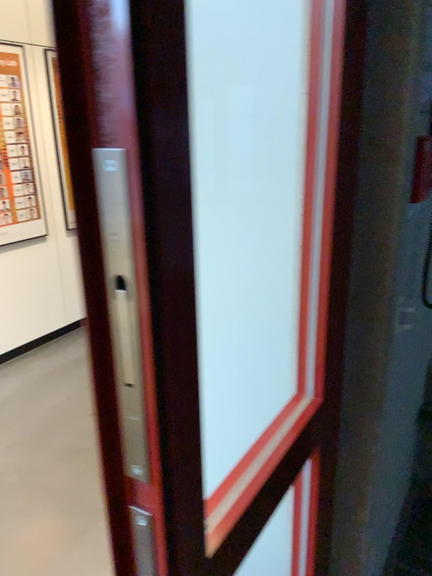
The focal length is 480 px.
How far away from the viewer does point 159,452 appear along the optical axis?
0.52 meters

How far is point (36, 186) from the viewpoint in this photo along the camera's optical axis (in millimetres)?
3477

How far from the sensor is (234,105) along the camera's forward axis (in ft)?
3.81

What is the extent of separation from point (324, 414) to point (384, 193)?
44cm

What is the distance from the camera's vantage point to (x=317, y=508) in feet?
3.41

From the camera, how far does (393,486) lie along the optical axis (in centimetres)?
165

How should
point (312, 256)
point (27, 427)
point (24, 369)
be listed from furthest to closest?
point (24, 369) → point (27, 427) → point (312, 256)

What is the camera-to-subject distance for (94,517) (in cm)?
202

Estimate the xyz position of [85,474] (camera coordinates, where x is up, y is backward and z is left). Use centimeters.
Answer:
(-93, -231, 62)

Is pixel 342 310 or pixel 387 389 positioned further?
pixel 387 389

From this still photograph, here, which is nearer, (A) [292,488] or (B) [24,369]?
(A) [292,488]

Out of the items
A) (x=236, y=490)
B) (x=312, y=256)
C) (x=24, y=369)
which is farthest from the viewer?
(x=24, y=369)

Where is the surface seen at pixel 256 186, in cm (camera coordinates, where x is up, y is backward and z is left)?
(23, -118, -10)

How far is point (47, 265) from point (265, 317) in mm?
2754

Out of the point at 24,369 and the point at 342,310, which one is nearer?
the point at 342,310

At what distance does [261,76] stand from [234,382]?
0.78 metres

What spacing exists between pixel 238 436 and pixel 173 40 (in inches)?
45.6

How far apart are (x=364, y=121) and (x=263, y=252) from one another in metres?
0.47

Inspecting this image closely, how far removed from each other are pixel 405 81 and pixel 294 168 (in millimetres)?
345

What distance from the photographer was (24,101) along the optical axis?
329cm

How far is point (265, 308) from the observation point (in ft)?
4.20

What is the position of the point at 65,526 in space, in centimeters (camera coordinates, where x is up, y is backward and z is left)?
(-102, -200, 63)

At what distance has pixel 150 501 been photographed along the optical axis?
53 centimetres
